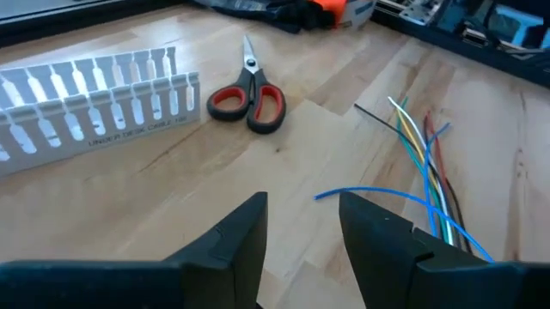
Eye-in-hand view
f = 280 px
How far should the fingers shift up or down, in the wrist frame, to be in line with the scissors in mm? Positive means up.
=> +25
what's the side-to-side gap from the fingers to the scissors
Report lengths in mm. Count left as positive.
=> +38
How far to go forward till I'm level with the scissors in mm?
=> 207
